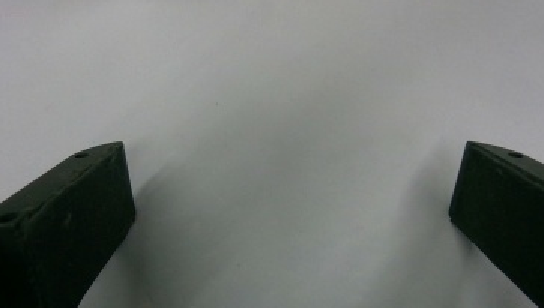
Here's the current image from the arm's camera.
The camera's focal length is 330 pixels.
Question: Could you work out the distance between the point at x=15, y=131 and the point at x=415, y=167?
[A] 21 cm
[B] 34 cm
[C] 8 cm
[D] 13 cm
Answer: D

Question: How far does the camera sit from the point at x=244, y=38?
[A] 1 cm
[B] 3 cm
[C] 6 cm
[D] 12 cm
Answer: D

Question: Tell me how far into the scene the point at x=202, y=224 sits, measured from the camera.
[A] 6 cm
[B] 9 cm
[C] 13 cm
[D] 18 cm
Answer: B

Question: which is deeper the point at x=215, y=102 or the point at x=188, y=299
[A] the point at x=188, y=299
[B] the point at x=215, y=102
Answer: B

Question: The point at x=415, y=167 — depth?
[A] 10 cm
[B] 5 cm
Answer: A

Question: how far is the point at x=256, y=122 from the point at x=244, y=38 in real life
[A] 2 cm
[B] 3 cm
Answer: B

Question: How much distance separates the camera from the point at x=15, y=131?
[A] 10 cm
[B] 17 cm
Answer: A

